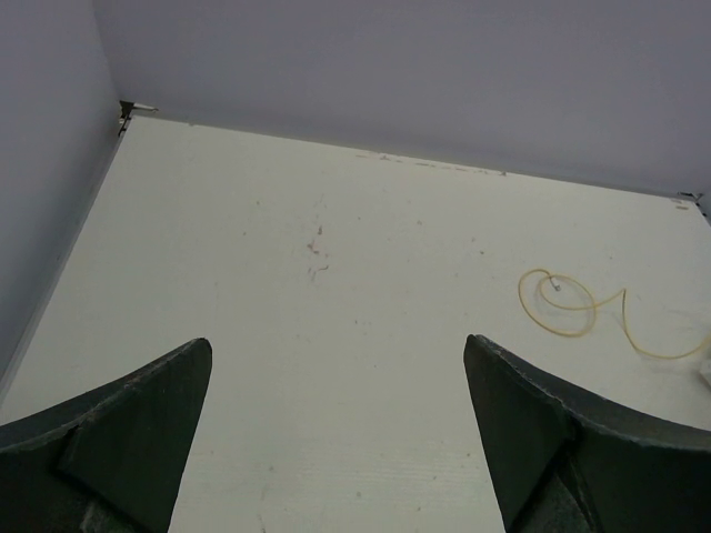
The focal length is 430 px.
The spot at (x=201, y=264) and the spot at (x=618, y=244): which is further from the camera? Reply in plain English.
The spot at (x=618, y=244) is more distant.
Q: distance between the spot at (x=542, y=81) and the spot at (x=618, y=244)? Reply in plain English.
Best guess: 314 millimeters.
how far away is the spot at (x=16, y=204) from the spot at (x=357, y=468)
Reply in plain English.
Straight line: 475 millimeters.
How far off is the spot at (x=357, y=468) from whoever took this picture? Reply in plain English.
457 millimeters, roughly.
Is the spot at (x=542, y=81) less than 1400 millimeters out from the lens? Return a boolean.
true
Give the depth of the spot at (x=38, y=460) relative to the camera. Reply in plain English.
It's roughly 67 millimeters from the lens.
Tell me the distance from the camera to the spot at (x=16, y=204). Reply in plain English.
That's 477 millimeters.
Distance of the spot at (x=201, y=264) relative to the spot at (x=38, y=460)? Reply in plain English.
About 519 millimeters apart.
